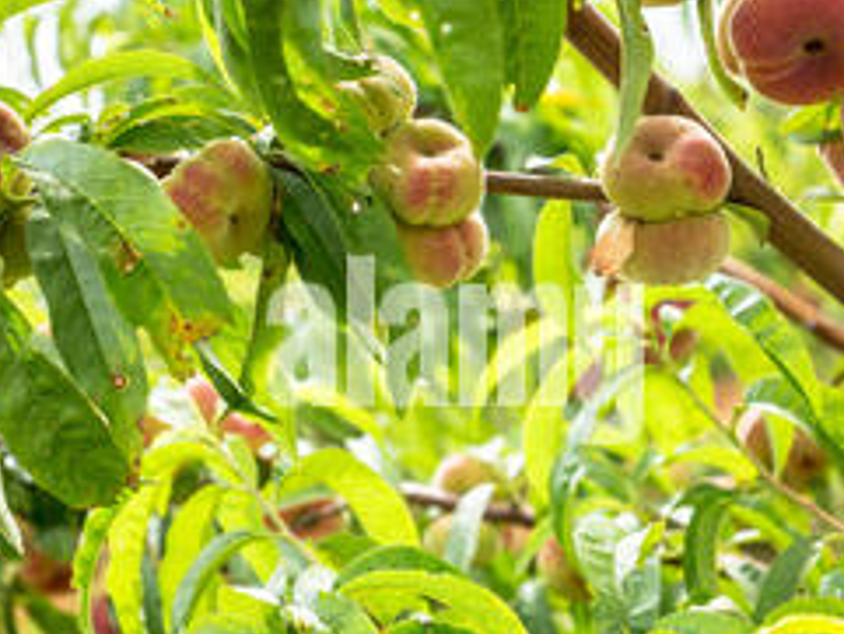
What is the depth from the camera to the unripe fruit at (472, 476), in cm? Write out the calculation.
Edge pixels: (434, 486), (497, 467)
Physical span across the line of sight ~ 5.6 cm
Span in pixels = sqrt((497 - 434)**2 + (486 - 467)**2) = 66 px
Focal length ~ 1450 px
Depth = focal length * physical span / span in pixels = 1450 * 5.6 / 66 = 123.0 cm
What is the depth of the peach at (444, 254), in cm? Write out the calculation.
Edge pixels: (405, 259), (488, 243)
Physical span across the line of sight ~ 3.7 cm
Span in pixels = sqrt((488 - 405)**2 + (259 - 243)**2) = 85 px
Depth = focal length * physical span / span in pixels = 1450 * 3.7 / 85 = 63.1 cm
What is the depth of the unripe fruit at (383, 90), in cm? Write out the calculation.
Edge pixels: (364, 56), (411, 119)
Physical span across the line of sight ~ 3.3 cm
Span in pixels = sqrt((411 - 364)**2 + (119 - 56)**2) = 79 px
Depth = focal length * physical span / span in pixels = 1450 * 3.3 / 79 = 60.6 cm
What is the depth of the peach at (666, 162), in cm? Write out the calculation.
Edge pixels: (602, 170), (731, 170)
Physical span across the line of sight ~ 5.8 cm
Span in pixels = 731 - 602 = 129 px
Depth = focal length * physical span / span in pixels = 1450 * 5.8 / 129 = 65.2 cm
